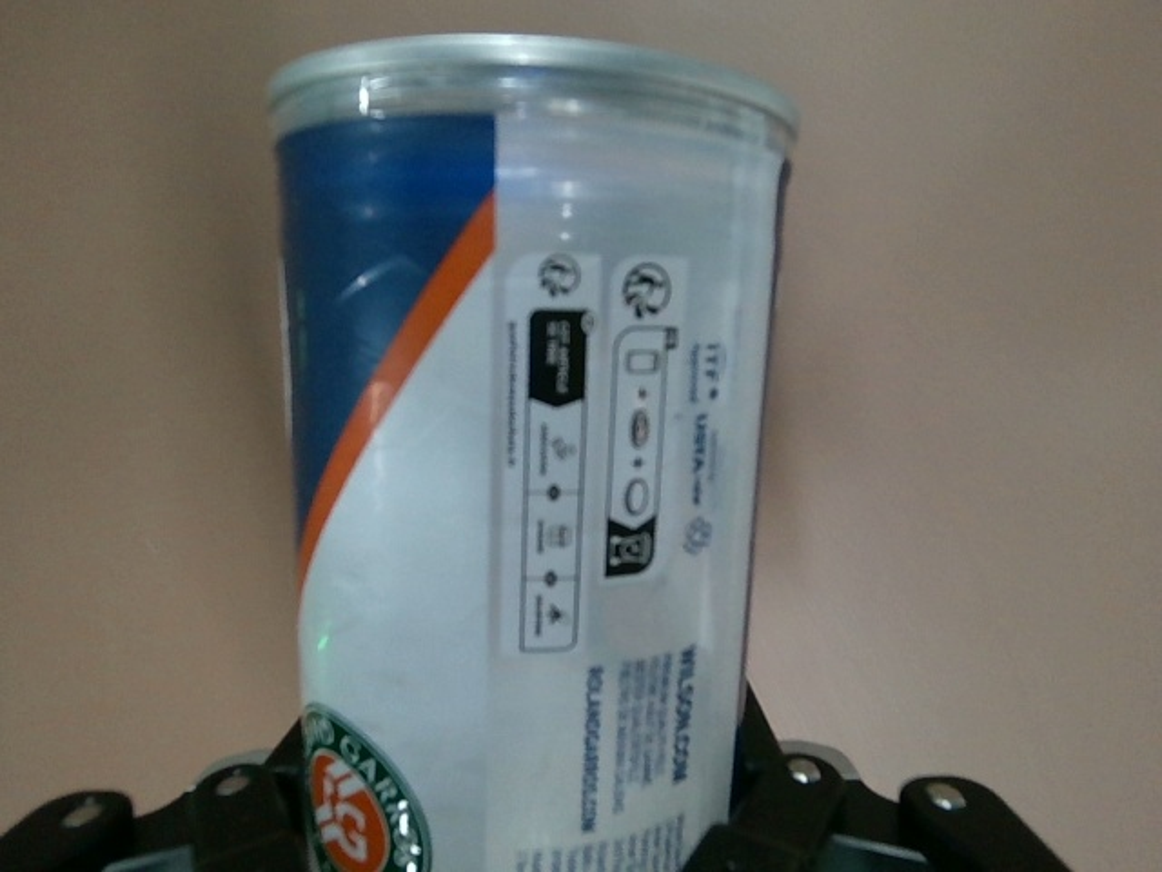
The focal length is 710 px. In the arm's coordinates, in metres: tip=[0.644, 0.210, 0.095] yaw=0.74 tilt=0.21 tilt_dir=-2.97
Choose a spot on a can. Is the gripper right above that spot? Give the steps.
Can: at (525, 455)
Where the gripper would land: (539, 694)
Error right in the image ≈ 0.015 m
Error up in the image ≈ 0.058 m
Image right, in the arm's axes = (cos(yaw), sin(yaw)) = (cos(0.74), sin(0.74)) = (0.738, 0.674)
Image up, in the arm's axes = (-sin(yaw), cos(yaw)) = (-0.674, 0.738)
Move = error right × image right + error up × image up = 0.015 × (0.738, 0.674) + 0.058 × (-0.674, 0.738) = (-0.028, 0.053) m
Target = tip + move = (0.644, 0.210) + (-0.028, 0.053) = (0.616, 0.263) m
Distance to move = √((-0.028)² + 0.053²) = 0.060 m
Lined up (within 0.02 m)? 0.060 ≥ 0.02, so no
